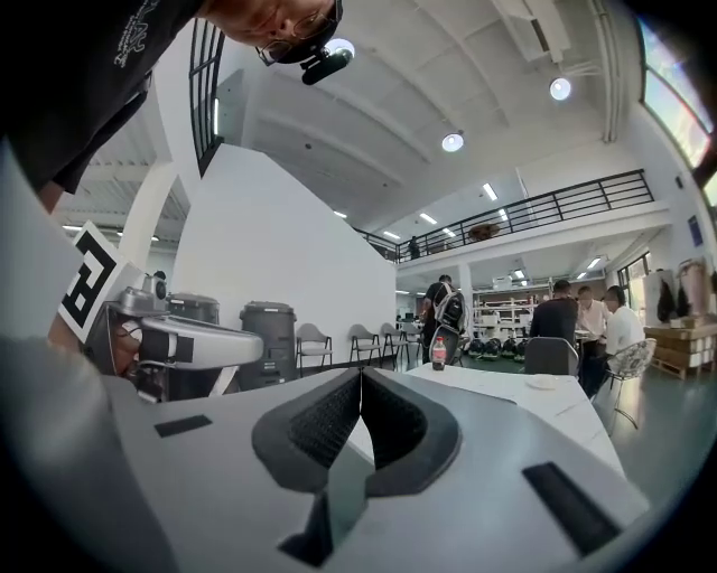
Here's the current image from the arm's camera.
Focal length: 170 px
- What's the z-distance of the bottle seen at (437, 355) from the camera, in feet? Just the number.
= 2.4
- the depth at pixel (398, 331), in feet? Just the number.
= 10.6
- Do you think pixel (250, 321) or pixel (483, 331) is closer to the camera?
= pixel (250, 321)
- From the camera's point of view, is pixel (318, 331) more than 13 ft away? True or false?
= False.
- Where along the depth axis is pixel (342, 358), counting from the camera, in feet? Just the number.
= 9.0
